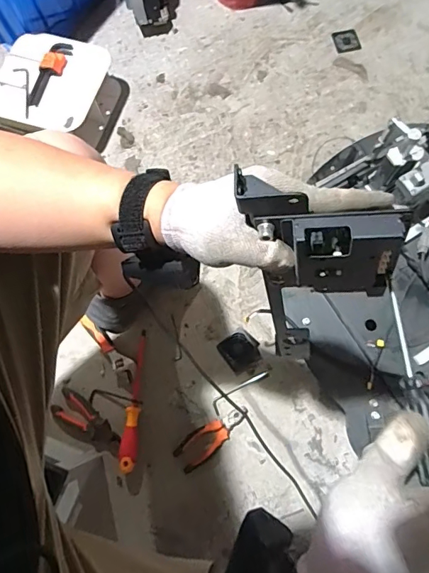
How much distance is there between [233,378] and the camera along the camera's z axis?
2.994ft

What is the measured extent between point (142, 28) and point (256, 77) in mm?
329

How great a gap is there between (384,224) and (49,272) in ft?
1.086

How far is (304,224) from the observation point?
11.09 inches

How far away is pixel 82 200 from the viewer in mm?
351

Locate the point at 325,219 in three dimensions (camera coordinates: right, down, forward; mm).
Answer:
(72, -45, 280)

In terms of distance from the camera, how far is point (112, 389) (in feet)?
2.990

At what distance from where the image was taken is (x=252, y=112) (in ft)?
3.432

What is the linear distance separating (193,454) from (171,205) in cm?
65.3

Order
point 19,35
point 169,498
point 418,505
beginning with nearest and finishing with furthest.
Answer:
point 418,505 < point 169,498 < point 19,35

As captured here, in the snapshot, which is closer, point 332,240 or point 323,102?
point 332,240

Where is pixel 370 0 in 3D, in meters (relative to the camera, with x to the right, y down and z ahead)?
(0.431, -0.790, 1.102)

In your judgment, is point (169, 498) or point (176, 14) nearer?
point (169, 498)

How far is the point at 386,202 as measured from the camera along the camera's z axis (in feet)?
0.892

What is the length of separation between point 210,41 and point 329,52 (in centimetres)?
31.3

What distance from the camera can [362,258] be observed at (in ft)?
0.959

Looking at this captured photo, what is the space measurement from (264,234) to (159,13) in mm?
1025

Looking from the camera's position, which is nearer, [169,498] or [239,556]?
[239,556]

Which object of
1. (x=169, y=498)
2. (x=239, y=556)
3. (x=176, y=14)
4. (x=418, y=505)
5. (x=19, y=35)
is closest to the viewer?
(x=418, y=505)

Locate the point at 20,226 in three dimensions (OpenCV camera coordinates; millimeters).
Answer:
(-159, -51, 362)

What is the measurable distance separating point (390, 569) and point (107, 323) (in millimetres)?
697

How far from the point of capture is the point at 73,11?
1.077m

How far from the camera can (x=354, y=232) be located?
0.274 metres
